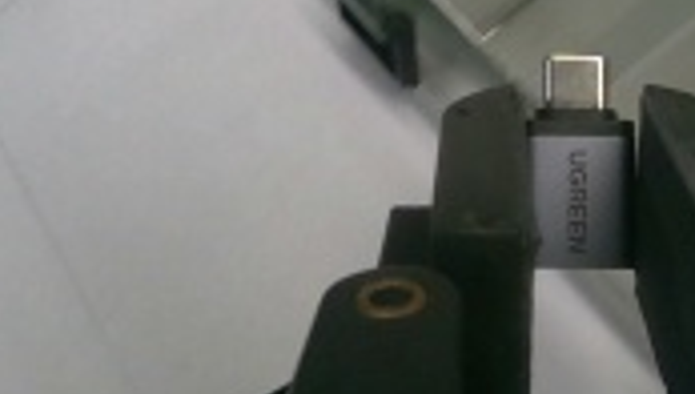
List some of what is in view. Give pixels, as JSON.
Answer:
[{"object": "small silver USB adapter", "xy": [576, 186]}]

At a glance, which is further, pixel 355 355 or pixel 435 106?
pixel 435 106

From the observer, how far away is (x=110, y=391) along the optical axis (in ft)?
0.67

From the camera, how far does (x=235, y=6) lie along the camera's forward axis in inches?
9.02

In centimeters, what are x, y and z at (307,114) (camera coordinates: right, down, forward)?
(-0.9, -2.0, 21.1)

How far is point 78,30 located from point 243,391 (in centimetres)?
11.0

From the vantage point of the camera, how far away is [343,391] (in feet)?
0.20

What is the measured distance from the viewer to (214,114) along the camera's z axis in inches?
8.64

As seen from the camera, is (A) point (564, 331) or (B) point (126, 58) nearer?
(A) point (564, 331)

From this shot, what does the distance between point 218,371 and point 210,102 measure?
65 mm

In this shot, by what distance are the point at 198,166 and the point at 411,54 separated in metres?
0.06

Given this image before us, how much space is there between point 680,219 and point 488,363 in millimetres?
23

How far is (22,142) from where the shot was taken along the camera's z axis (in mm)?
235

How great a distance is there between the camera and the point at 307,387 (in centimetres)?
6.2

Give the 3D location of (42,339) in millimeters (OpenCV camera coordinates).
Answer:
(-67, 31, 213)

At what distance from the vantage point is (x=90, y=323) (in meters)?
0.21

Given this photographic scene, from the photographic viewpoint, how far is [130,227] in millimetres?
216
